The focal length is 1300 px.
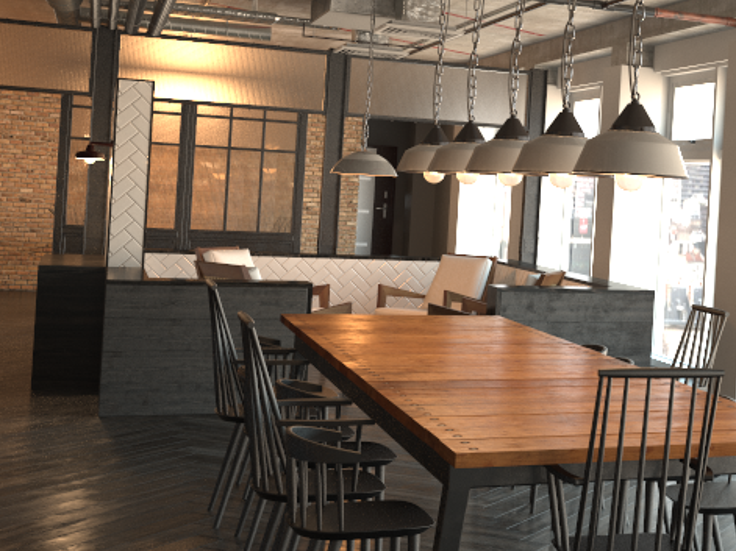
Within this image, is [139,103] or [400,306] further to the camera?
[400,306]

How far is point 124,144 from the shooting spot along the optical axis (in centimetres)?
976

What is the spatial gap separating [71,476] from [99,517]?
86 centimetres

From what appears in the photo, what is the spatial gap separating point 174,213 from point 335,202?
1.72 m

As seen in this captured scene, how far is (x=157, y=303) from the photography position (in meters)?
8.71

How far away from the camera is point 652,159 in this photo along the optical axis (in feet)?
12.5

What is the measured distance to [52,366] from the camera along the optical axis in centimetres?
981

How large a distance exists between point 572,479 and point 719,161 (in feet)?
23.9

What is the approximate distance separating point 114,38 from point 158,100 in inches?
25.4

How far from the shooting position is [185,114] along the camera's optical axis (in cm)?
1382

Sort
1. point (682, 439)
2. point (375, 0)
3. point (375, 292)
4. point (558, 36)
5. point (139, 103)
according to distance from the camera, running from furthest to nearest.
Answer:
point (558, 36) > point (375, 292) > point (375, 0) > point (139, 103) > point (682, 439)

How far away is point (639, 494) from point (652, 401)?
936 millimetres

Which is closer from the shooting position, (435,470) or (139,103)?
(435,470)

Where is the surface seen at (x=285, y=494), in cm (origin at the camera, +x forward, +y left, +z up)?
(453, 24, -70)

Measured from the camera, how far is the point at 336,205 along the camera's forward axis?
43.0 ft

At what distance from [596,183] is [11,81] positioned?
17.1ft

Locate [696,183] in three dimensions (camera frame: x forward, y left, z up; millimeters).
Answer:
(10880, -2721, 773)

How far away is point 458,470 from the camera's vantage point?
3.80m

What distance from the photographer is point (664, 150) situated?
3830 millimetres

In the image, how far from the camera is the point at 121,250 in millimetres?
9816

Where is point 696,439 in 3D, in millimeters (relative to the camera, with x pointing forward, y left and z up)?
(3735, -933, -488)

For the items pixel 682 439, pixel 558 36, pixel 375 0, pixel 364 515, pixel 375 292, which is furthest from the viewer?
pixel 558 36

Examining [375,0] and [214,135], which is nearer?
[375,0]
